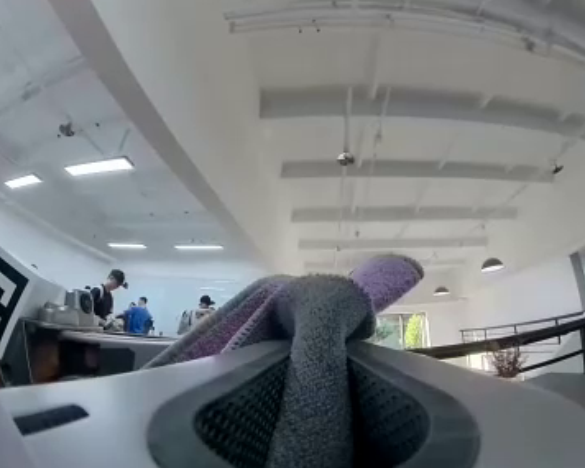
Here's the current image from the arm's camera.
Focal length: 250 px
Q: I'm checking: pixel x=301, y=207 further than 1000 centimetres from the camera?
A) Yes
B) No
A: B) No
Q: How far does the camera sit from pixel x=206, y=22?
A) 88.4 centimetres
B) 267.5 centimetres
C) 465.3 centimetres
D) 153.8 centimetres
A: D) 153.8 centimetres
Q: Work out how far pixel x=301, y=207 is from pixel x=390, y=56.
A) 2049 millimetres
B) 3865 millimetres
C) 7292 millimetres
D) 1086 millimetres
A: B) 3865 millimetres
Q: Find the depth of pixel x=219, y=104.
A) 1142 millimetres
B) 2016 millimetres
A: B) 2016 millimetres
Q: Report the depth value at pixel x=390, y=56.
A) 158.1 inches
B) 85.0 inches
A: B) 85.0 inches
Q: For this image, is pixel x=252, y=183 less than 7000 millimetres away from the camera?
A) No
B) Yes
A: B) Yes
